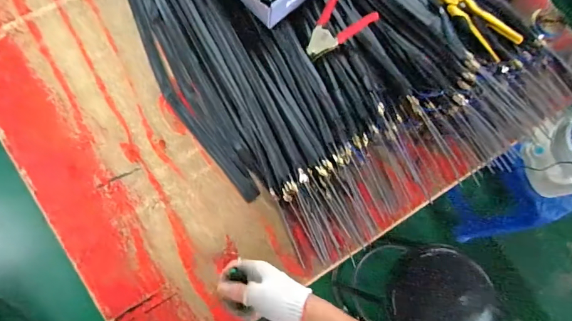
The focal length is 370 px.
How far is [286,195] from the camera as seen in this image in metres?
0.737

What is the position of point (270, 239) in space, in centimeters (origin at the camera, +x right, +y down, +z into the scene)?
(-3.1, 16.4, 74.0)

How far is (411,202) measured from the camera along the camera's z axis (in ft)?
2.566

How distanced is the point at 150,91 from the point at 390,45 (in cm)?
51.9

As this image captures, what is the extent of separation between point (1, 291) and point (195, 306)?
1169 mm

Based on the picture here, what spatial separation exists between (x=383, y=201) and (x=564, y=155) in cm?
61.1

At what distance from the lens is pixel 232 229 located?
0.733 metres

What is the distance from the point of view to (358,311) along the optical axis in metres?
1.307

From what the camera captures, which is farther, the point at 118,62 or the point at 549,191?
the point at 549,191

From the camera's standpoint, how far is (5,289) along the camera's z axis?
4.550 ft

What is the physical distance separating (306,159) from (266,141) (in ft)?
0.291

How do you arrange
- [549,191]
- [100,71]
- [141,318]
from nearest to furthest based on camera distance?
[141,318], [100,71], [549,191]

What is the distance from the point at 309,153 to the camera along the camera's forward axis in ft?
2.415

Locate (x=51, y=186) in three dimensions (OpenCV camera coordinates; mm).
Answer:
(-460, 52, 718)

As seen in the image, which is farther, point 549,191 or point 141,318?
point 549,191

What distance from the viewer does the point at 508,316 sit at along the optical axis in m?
1.304

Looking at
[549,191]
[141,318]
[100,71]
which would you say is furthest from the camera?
[549,191]

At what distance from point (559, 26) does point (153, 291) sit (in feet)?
3.384

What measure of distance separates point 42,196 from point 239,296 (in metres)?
0.464

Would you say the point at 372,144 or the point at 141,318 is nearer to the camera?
the point at 141,318

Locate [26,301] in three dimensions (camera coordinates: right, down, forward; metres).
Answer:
(-1.021, 0.560, 1.408)

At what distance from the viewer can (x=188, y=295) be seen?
2.293ft

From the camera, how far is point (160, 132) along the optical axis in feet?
2.493
